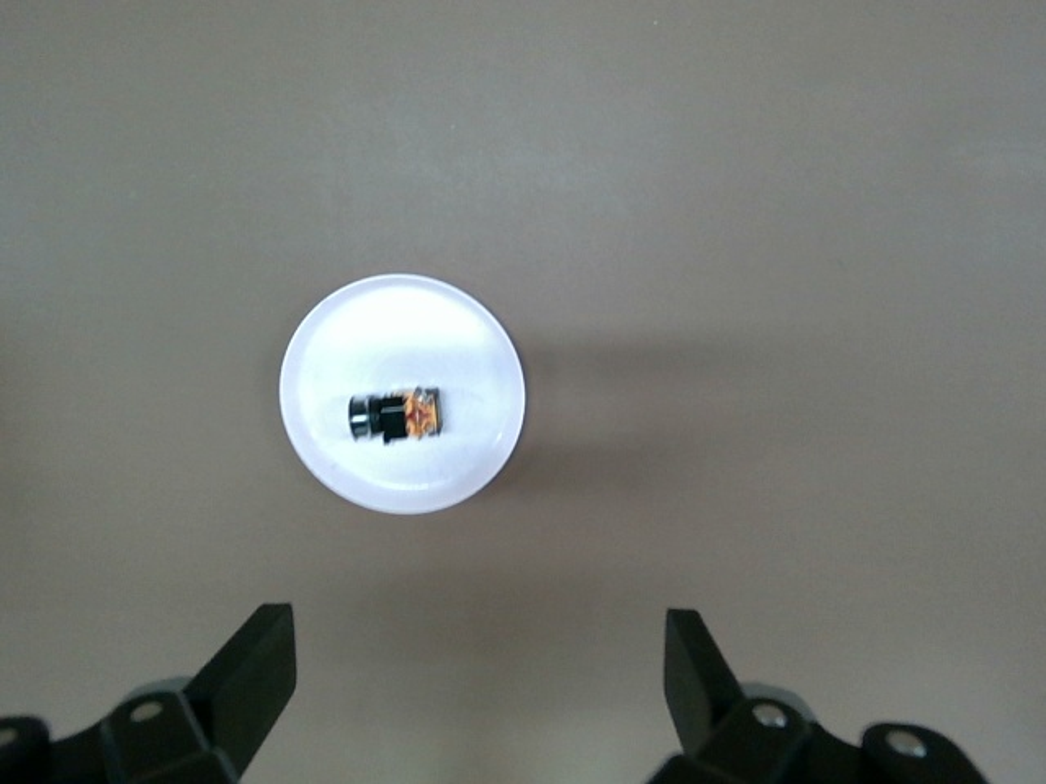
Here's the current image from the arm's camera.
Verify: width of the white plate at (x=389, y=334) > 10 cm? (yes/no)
Yes
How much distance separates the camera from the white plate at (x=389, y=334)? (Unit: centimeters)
About 48.2 cm from the camera.
